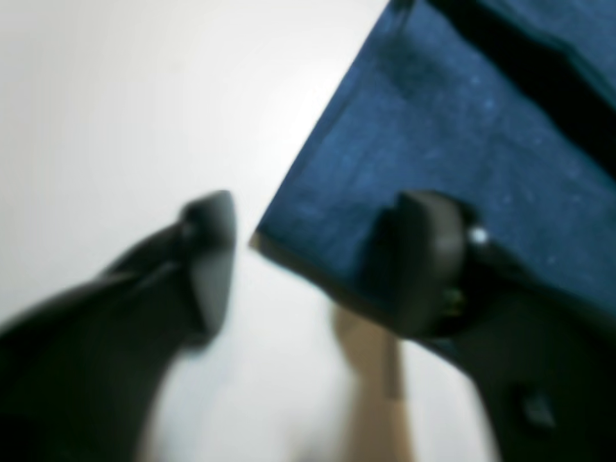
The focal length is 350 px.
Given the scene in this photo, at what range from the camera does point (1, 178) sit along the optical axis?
10.8 centimetres

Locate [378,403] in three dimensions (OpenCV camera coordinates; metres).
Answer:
(0.024, 0.059, 0.117)

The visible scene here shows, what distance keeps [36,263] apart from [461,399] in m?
0.15

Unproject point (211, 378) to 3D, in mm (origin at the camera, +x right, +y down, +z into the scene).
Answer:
(-31, 47, 112)

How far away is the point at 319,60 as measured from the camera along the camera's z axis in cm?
12.7

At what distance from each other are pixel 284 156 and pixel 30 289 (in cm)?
8.8

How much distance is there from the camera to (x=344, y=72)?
0.13 m

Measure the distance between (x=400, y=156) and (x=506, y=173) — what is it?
1.58 inches

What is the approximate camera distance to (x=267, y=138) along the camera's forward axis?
121 mm

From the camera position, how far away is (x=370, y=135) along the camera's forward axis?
0.419 ft

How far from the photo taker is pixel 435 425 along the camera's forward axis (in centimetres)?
11.8

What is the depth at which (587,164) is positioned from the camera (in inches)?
5.23

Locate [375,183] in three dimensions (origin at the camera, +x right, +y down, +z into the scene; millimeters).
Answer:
(24, -17, 125)

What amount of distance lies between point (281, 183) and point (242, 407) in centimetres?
7.5

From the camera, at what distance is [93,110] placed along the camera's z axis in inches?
4.47

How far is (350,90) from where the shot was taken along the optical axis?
12.8 cm

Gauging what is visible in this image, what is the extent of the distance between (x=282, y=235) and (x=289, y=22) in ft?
0.25

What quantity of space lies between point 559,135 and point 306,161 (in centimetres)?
10.0
